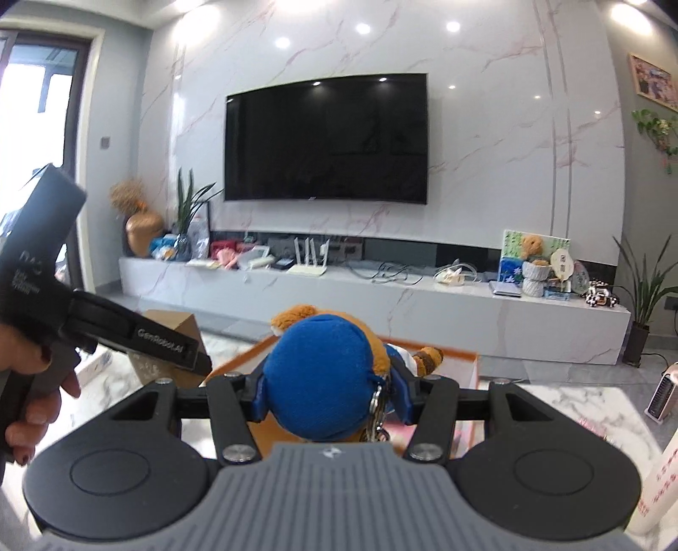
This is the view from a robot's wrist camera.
Which is nearer to the camera, would you say: the spot at pixel column 557, row 106 or the spot at pixel column 173, row 358? -> the spot at pixel column 173, row 358
Can you tell how far the spot at pixel column 232, row 192 is from the camera? Answer in meters. -> 1.8 m
How far apart are the spot at pixel column 557, row 106 and the spot at pixel column 153, row 135 in real space, point to point? Answer in meters. -> 2.8 m
